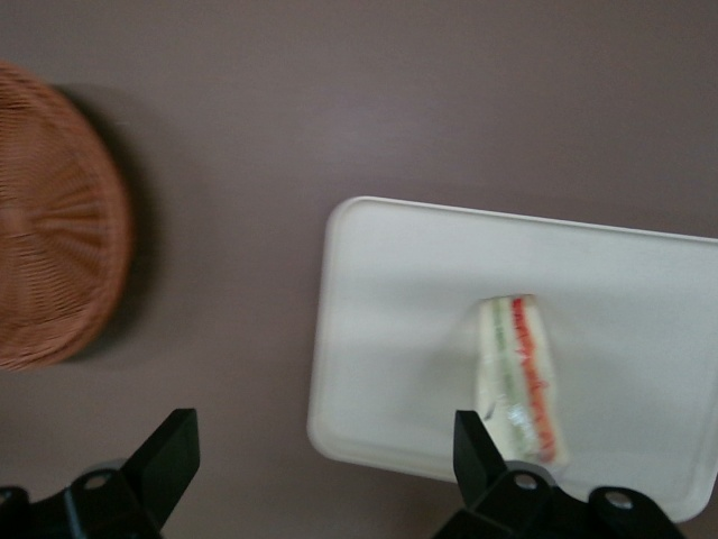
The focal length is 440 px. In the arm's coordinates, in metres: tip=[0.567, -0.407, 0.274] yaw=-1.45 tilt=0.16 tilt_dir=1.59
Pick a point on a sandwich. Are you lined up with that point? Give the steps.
Sandwich: at (518, 376)
Where the gripper would land: (389, 289)
Gap right in the picture: about 0.114 m
Gap up in the picture: about -0.066 m
Picture right, in the arm's axes = (cos(yaw), sin(yaw)) = (cos(-1.45), sin(-1.45)) = (0.121, -0.993)
Picture up, in the arm's axes = (-sin(yaw), cos(yaw)) = (0.993, 0.121)
Move = gap right * picture right + gap up * picture up = 0.114 * (0.121, -0.993) + (-0.066) * (0.993, 0.121) = (-0.052, -0.121) m
Goal = tip + move = (0.567, -0.407) + (-0.052, -0.121) = (0.515, -0.528) m
Length of the move = sqrt((-0.052)^2 + (-0.121)^2) = 0.132 m
Lined up (within 0.02 m)? 0.132 >= 0.02, so no
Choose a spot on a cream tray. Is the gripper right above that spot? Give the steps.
Cream tray: at (404, 292)
Where the gripper would land: (389, 289)
Gap right in the picture: about 0.015 m
Gap up in the picture: about -0.003 m
Picture right, in the arm's axes = (cos(yaw), sin(yaw)) = (cos(-1.45), sin(-1.45)) = (0.121, -0.993)
Picture up, in the arm's axes = (-sin(yaw), cos(yaw)) = (0.993, 0.121)
Move = gap right * picture right + gap up * picture up = 0.015 * (0.121, -0.993) + (-0.003) * (0.993, 0.121) = (-0.001, -0.015) m
Goal = tip + move = (0.567, -0.407) + (-0.001, -0.015) = (0.566, -0.422) m
Length of the move = sqrt((-0.001)^2 + (-0.015)^2) = 0.015 m
Lined up (within 0.02 m)? 0.015 < 0.02, so yes
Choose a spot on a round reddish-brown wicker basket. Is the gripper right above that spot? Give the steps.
Round reddish-brown wicker basket: at (51, 270)
Where the gripper would land: (389, 289)
Gap right in the picture: about -0.355 m
Gap up in the picture: about 0.017 m
Picture right, in the arm's axes = (cos(yaw), sin(yaw)) = (cos(-1.45), sin(-1.45)) = (0.121, -0.993)
Picture up, in the arm's axes = (-sin(yaw), cos(yaw)) = (0.993, 0.121)
Move = gap right * picture right + gap up * picture up = -0.355 * (0.121, -0.993) + 0.017 * (0.993, 0.121) = (-0.026, 0.355) m
Goal = tip + move = (0.567, -0.407) + (-0.026, 0.355) = (0.541, -0.052) m
Length of the move = sqrt((-0.026)^2 + 0.355^2) = 0.356 m
Lined up (within 0.02 m)? 0.356 >= 0.02, so no
